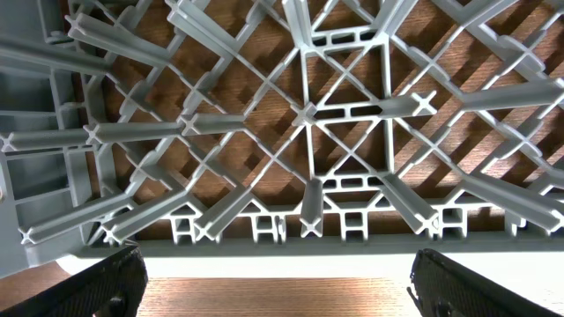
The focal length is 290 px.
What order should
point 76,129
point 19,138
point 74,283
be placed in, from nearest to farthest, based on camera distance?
point 74,283, point 19,138, point 76,129

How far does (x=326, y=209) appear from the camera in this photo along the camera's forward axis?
21.0cm

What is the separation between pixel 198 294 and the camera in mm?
258

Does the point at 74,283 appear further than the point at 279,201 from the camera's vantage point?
No

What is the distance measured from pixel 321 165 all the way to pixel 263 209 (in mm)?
55

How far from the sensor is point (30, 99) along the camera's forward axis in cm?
21.7

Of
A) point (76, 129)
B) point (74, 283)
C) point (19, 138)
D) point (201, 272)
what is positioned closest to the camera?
point (74, 283)

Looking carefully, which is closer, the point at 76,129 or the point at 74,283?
the point at 74,283

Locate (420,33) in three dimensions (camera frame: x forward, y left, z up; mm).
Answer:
(199, -99, 88)

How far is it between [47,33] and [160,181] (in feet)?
0.481

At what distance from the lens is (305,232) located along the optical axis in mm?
134

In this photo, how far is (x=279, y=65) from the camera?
0.640ft

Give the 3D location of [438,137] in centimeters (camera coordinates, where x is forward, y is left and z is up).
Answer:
(18.5, -10.3, 1.3)

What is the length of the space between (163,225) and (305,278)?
0.130m

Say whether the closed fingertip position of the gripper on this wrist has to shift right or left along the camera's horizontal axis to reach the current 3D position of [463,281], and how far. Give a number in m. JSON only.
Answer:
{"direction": "right", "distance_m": 0.046}

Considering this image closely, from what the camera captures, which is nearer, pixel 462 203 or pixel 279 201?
pixel 462 203

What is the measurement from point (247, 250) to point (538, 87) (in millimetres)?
193

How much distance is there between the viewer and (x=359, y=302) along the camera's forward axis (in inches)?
9.22

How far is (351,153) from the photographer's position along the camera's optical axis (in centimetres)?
19.1

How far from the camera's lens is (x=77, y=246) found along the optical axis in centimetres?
23.8

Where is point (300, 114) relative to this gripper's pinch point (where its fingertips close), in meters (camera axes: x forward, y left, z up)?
(0.098, -0.014, 0.064)

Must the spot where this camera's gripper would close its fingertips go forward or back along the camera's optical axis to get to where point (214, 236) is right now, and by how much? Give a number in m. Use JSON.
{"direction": "forward", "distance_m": 0.049}

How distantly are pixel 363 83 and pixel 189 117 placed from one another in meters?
0.129

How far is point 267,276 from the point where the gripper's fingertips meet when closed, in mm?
128

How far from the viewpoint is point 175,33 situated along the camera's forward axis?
206mm

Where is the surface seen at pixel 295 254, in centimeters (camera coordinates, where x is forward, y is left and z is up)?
(20.6, -1.1, -6.9)

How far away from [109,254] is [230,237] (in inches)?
3.93
